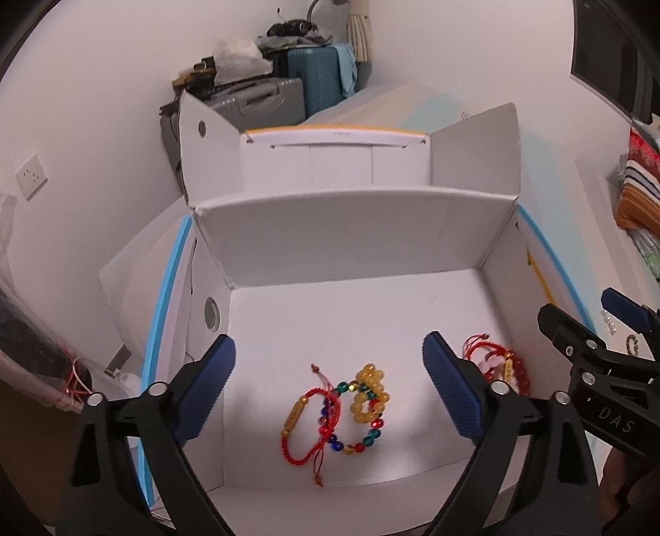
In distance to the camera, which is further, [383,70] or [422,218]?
[383,70]

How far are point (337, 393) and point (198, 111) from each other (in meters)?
0.31

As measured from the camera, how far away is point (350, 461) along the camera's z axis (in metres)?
0.17

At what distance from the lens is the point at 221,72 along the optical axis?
1.707ft

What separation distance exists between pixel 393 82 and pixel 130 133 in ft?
3.71

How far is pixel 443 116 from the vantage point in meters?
0.75

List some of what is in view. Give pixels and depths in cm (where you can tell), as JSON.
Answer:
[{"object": "red cord bracelet", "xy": [307, 425]}, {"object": "open white cardboard box", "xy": [355, 235], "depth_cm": 23.9}, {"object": "multicoloured bead bracelet", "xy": [359, 412]}]

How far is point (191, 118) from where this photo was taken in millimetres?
185

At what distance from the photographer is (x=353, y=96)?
874mm

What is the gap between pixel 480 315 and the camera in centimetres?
26.0

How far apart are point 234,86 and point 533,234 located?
798 mm

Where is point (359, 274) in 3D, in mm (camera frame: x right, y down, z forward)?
(35, 4, 287)

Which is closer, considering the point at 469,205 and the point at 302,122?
the point at 469,205

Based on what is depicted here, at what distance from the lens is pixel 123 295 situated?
0.962 feet

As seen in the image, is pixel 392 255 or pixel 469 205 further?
pixel 392 255

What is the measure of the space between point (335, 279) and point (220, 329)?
5.42 inches

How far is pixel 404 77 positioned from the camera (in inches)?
35.67

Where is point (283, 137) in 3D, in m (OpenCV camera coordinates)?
(-0.075, -0.224, 0.378)
